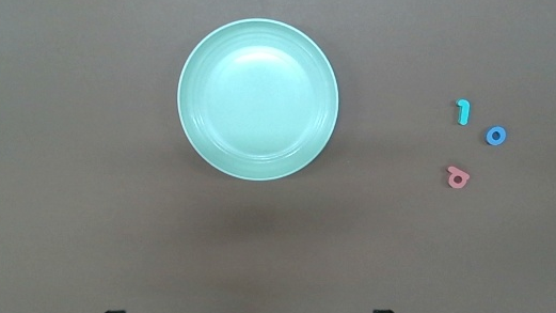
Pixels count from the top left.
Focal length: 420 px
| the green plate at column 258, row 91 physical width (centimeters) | 19.5 |
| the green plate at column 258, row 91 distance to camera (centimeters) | 52.4 |
